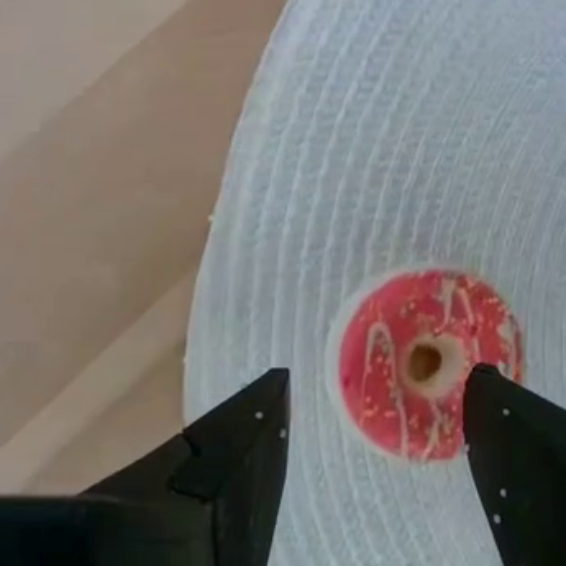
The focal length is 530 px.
Q1. lateral delta fingertips to the pink donut at column 427, row 361
(in mm)
A1. Right 12 millimetres.

Q2. Is the gripper going to be short of the pink donut at column 427, row 361 even after moving 30 millimetres in the direction it points?
A2. No.

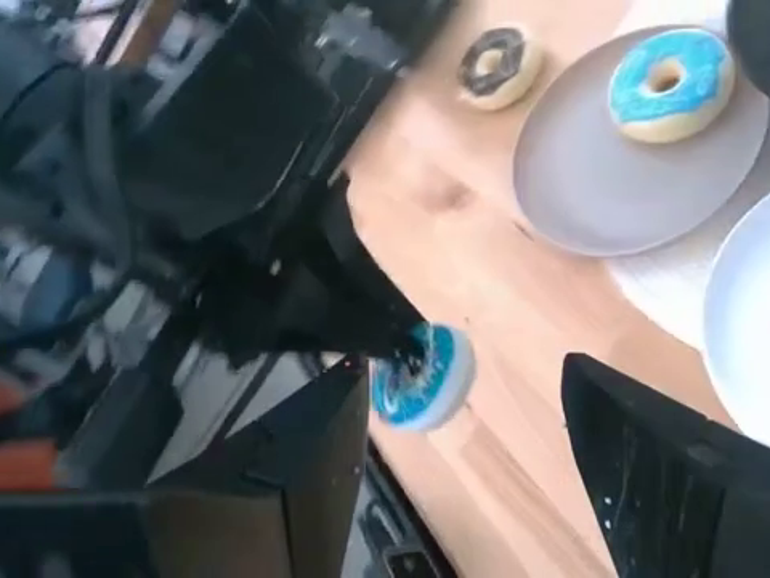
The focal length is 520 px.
Q3. lateral delta fingertips to the grey plate at column 591, row 177
(in mm)
A3. Right 118 millimetres.

Q4. Is the gripper going to be short of the chocolate donut at column 496, row 65 even after moving 260 millimetres in the direction it points?
A4. Yes.

